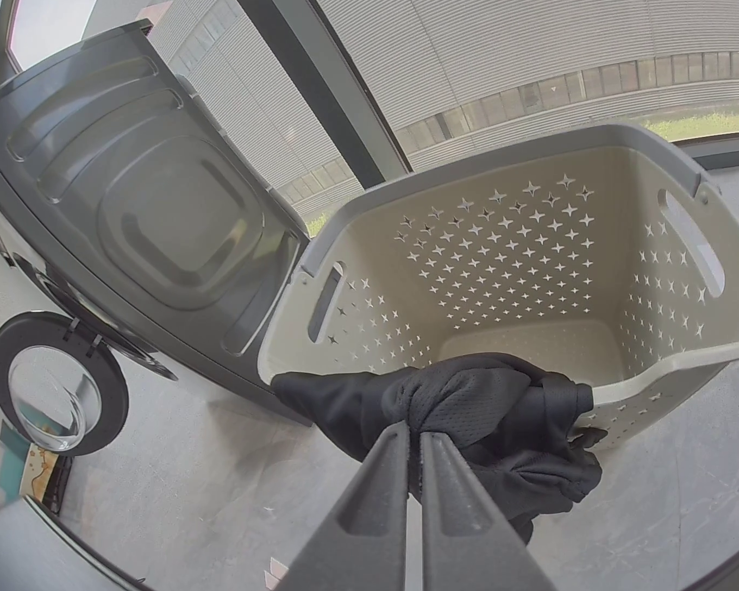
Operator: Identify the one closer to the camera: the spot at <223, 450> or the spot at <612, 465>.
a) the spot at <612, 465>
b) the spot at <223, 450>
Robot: a
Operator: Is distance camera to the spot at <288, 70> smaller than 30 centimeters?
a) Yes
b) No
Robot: b
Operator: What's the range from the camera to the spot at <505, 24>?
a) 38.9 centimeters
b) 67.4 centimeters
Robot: a
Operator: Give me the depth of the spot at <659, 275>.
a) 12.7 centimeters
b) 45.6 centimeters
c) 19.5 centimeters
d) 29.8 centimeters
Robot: c
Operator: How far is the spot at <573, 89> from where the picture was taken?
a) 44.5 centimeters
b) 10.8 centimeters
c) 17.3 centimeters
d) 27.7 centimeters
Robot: a
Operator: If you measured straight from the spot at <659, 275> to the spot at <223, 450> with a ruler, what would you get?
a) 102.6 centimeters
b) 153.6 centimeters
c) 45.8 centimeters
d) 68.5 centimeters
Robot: a
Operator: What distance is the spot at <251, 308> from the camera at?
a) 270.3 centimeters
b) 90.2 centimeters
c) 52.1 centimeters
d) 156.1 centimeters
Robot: c
